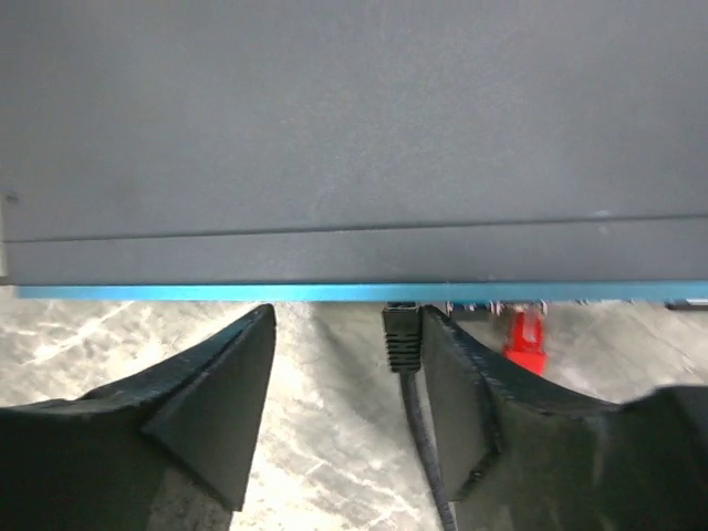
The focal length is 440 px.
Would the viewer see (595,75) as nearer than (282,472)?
Yes

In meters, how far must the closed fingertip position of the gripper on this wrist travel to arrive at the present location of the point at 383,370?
0.034

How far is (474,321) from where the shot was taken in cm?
16.0

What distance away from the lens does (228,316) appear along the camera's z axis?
183mm

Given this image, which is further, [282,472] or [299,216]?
[282,472]

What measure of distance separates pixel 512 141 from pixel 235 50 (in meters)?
0.082

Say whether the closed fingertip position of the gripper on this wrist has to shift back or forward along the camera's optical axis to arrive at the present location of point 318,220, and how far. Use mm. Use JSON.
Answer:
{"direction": "back", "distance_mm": 25}

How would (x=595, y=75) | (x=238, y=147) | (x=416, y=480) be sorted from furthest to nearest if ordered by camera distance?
(x=416, y=480) → (x=238, y=147) → (x=595, y=75)

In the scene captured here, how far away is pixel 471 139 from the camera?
0.370 ft

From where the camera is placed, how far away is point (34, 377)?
20.9 centimetres

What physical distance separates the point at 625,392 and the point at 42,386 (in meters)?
0.255

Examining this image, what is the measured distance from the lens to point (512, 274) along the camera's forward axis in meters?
0.114

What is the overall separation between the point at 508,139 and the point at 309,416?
0.431ft

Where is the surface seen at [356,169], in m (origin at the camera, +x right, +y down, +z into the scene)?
(-0.002, -0.026, 0.120)

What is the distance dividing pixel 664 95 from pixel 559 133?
0.025 meters

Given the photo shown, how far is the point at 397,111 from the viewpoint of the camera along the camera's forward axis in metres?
0.116

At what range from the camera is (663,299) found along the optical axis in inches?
4.26

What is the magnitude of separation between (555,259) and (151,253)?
0.391 ft

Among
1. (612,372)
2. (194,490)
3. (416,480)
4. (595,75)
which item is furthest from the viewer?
(416,480)

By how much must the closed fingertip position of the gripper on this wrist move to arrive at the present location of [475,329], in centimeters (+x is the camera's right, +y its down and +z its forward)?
(4.7, 0.6, 1.2)

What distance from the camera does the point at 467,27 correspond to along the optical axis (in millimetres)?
110

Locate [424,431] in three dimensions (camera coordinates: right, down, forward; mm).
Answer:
(24, 65, 168)

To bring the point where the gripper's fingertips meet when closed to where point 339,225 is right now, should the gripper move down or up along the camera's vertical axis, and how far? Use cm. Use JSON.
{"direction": "up", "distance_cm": 2.9}

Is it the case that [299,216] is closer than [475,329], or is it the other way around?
[299,216]

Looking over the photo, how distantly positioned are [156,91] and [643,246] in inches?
5.62

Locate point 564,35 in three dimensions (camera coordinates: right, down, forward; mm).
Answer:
(50, -56, 106)

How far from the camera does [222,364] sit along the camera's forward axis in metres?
0.096
